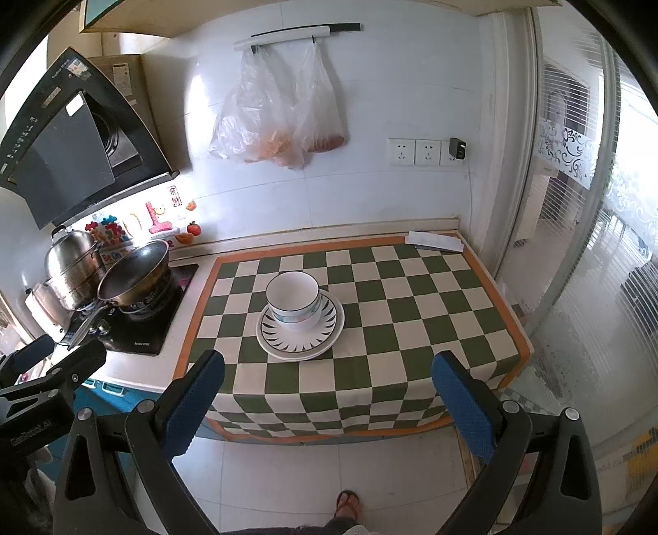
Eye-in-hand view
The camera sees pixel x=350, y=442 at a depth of 39.2 in.
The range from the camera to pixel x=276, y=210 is 32.2 in.
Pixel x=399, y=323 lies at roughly 23.3 in from the camera.
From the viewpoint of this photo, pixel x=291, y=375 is 20.3 in away.
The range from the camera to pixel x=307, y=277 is 21.8 in.
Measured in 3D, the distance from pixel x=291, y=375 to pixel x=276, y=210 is 21.2 in.
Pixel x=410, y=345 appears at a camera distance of 21.3 in.
